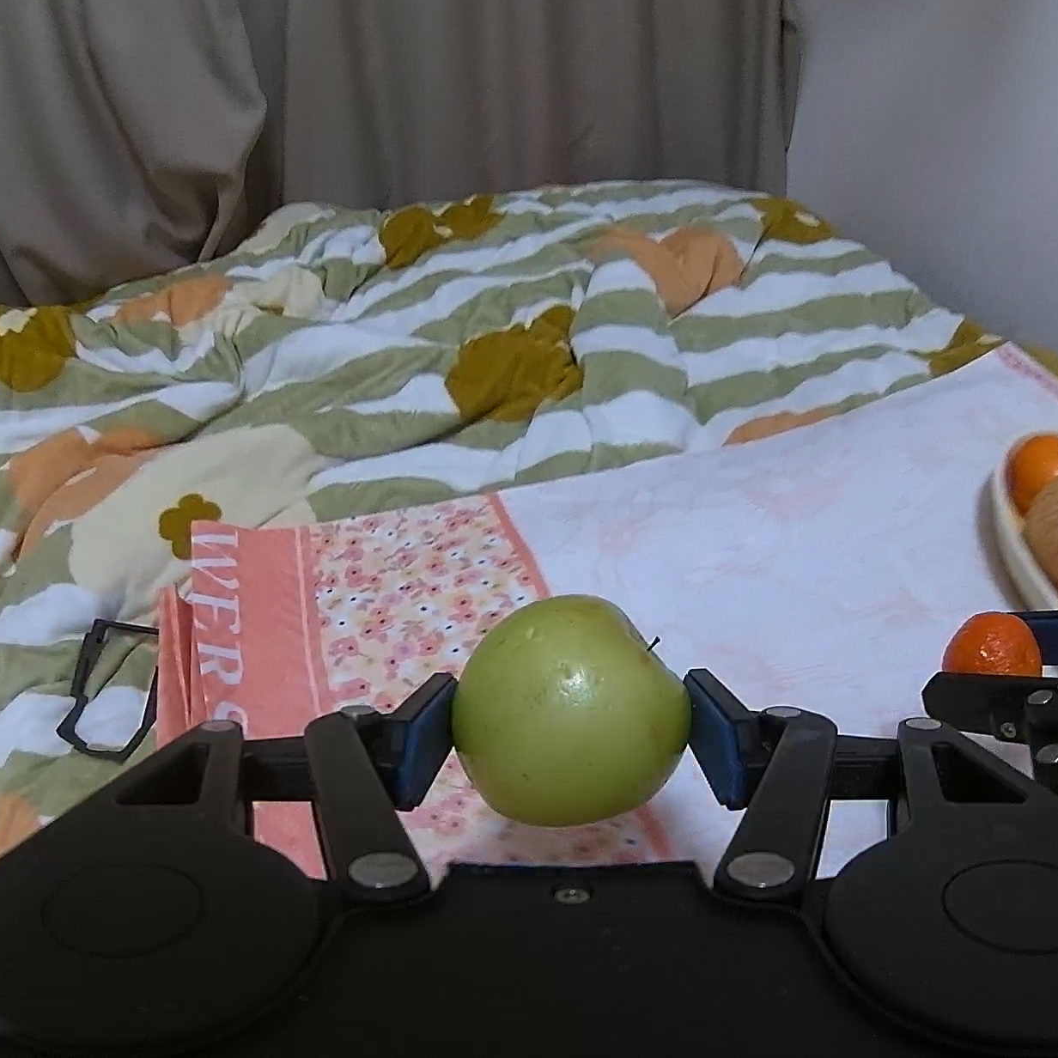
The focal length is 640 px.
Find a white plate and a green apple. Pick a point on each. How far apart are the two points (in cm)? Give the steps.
White plate: pixel (1034, 586), depth ~ 26.4 cm
Green apple: pixel (567, 714), depth ~ 12.1 cm
Gap across the image ~ 23.5 cm
Depth gap = 26.4 - 12.1 = 14.3 cm
Distance = sqrt(gap across the image**2 + depth gap**2) = sqrt(23.5**2 + 14.3**2) = 27.5 cm
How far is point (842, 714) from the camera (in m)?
0.257
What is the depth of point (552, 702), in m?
0.122
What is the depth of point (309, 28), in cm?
80.5
